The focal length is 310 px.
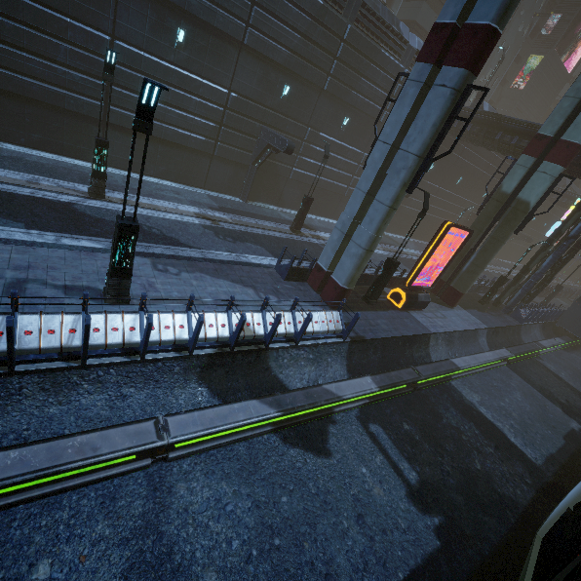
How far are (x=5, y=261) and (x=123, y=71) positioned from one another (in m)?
12.1

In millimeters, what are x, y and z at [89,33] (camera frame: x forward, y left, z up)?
(13916, 9057, 11528)

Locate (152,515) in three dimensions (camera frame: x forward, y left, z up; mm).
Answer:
(5917, 2669, -4339)

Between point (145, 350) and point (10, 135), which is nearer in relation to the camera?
point (145, 350)

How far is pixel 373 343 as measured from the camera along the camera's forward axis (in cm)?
1301

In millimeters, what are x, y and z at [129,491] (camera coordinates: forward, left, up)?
(6075, 3207, -3995)

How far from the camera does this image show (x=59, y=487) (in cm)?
554

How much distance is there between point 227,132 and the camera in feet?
63.3

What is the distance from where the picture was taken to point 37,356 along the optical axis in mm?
6297

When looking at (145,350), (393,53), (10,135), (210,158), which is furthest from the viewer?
(393,53)

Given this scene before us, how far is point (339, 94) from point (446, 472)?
22.3 meters

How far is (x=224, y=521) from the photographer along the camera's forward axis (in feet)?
20.7

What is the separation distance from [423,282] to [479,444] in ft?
42.8

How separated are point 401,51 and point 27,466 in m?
28.9

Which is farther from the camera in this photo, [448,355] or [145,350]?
[448,355]

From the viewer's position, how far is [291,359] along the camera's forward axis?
10.4 metres

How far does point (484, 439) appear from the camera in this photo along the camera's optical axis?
12.0 meters

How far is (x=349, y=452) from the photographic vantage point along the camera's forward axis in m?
8.99

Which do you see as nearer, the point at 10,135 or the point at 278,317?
the point at 278,317

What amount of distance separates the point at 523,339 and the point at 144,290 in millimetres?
26188

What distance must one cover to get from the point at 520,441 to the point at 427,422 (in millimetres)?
4705

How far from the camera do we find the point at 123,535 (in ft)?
18.0

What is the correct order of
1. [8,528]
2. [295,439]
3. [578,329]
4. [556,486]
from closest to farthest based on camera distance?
[8,528]
[295,439]
[556,486]
[578,329]
